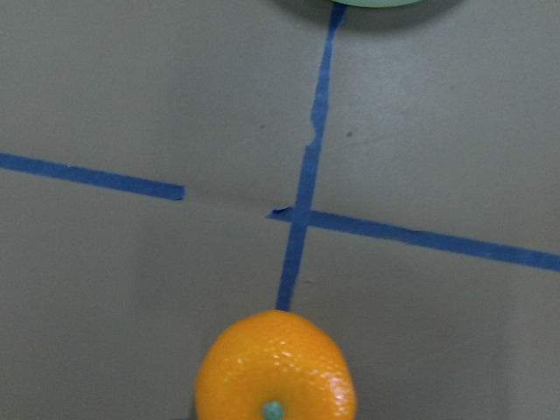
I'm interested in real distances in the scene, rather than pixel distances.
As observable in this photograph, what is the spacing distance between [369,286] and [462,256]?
0.058 metres

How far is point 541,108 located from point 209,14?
222mm

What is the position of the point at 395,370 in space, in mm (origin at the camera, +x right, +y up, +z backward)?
(64, -91, -227)

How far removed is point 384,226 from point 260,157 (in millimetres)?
86

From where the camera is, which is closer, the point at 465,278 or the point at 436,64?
the point at 465,278

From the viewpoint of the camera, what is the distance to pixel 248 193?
0.809 ft

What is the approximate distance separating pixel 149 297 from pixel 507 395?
0.210 meters

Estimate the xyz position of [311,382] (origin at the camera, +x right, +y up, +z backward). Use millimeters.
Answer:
(13, -75, -174)

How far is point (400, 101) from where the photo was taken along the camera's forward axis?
0.256m

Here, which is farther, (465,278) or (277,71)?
(277,71)

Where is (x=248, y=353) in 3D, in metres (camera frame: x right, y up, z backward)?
(-0.015, -0.064, -0.179)

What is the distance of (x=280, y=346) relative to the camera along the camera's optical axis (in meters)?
0.180

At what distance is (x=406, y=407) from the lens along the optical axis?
0.223m

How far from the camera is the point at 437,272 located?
0.237 metres

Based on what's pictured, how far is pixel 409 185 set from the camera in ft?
0.808

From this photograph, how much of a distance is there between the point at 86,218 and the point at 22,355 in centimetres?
8.6

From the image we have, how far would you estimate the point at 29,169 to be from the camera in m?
0.251

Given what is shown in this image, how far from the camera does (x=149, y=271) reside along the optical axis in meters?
0.239

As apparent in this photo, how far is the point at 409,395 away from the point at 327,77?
196 mm

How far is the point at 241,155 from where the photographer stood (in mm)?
251

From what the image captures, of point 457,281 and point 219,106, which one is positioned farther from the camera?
point 219,106
